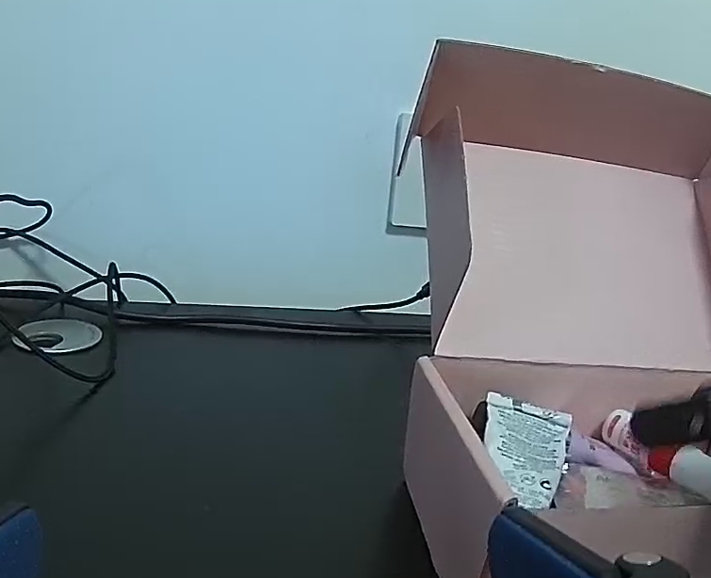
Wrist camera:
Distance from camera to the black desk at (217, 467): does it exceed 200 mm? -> yes
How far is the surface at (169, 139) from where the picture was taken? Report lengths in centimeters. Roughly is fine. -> 51 cm
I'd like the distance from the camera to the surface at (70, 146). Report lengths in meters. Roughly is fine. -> 0.50 m
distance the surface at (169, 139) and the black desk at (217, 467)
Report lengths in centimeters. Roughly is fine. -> 29 cm
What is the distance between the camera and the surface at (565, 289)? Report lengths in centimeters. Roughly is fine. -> 32 cm
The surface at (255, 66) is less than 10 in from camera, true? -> no
